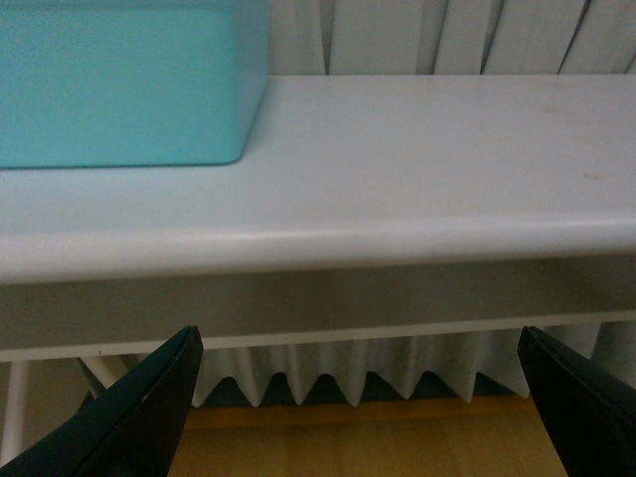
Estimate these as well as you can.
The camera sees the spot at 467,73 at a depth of 23.0 inches.
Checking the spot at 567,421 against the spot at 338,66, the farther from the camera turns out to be the spot at 338,66.
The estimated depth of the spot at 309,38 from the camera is 20.7 inches.
